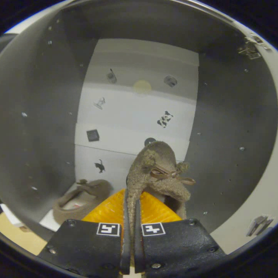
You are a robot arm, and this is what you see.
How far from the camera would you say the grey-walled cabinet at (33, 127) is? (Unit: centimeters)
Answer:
around 17.9cm
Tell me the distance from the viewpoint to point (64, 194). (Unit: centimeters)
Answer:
around 31.2cm
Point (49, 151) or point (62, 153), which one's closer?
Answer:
point (49, 151)
